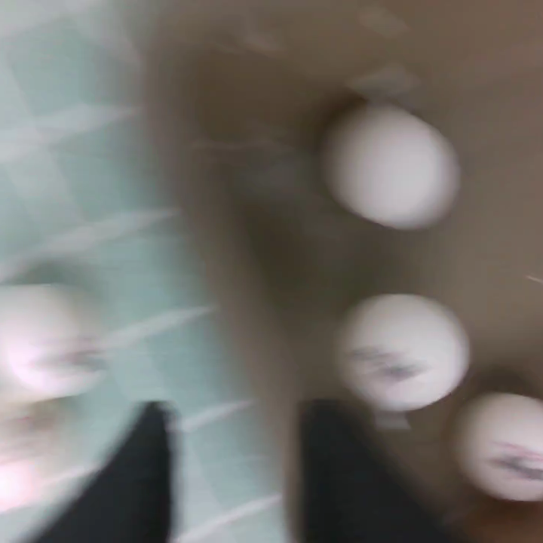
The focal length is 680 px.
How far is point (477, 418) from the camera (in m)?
0.262
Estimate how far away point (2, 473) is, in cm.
22.3
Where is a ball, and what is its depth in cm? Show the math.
Pixel: (518, 446)
Edge pixels: (515, 500), (523, 396)
Size in the image = sqrt((523 - 515)**2 + (500 - 396)**2) = 104 px
Real size ~ 3.9 cm
Distance = focal length * real size / size in the image = 680 * 3.9 / 104 = 25.5 cm
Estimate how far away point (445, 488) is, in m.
0.276
